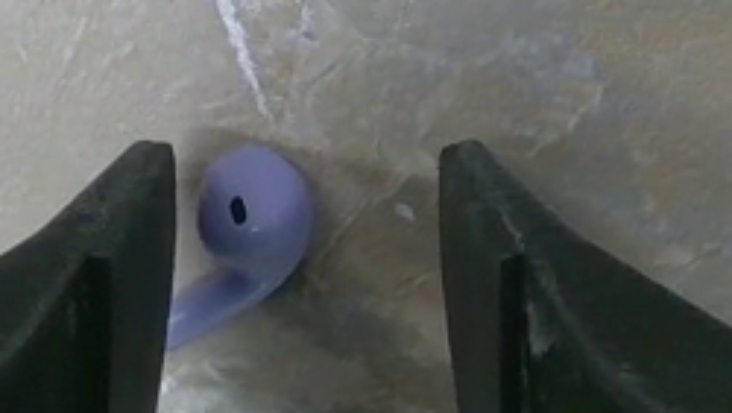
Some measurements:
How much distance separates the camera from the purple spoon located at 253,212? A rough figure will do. The depth is 0.15 metres.
